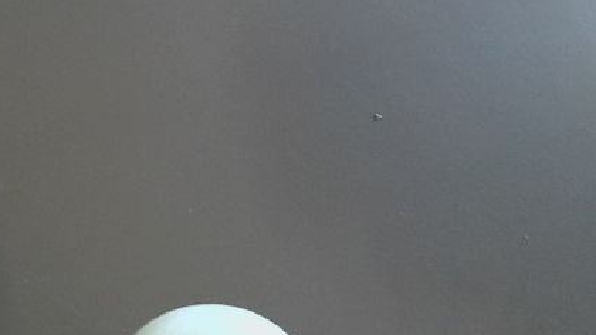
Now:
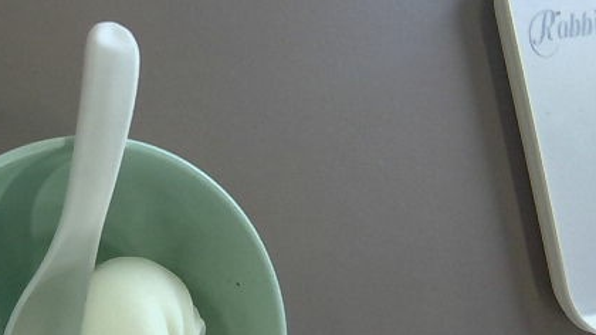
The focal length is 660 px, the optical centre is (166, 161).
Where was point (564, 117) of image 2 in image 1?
out of view
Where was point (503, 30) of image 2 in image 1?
out of view
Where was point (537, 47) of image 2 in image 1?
out of view
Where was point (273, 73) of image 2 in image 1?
out of view
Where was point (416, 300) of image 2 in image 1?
out of view
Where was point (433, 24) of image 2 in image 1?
out of view
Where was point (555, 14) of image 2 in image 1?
out of view
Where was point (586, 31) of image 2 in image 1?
out of view
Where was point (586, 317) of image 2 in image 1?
out of view
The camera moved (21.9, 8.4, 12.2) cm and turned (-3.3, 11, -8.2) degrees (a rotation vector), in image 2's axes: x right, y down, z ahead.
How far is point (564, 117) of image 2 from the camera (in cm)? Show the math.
Same point in image 1: out of view, so can't triangulate
Depth by eye ≈ 38.1 cm
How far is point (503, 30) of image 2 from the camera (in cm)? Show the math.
Same point in image 1: out of view, so can't triangulate
Depth by eye ≈ 36.3 cm
